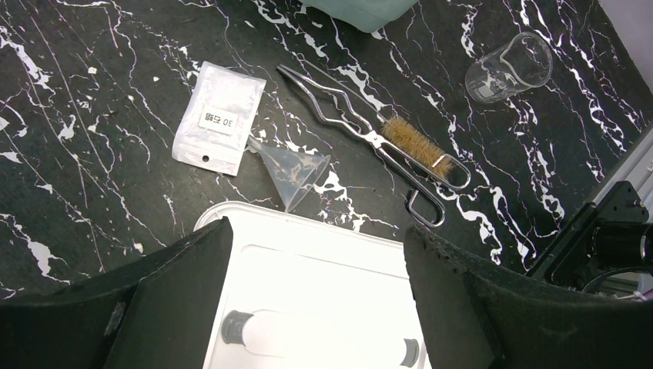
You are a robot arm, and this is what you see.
Question: How far is the funnel from where the fingertips are? Answer in a sentence.
Answer: The funnel is 173 mm away.

Question: How far must I translate sideways so my jaws align with the white packet? Tell me briefly.
Answer: Roughly 90 mm to the left.

Question: Along the line the hand is pointing, how far ahead of the fingertips does the white packet lie? Tell me briefly.
Answer: 142 mm along the approach axis.

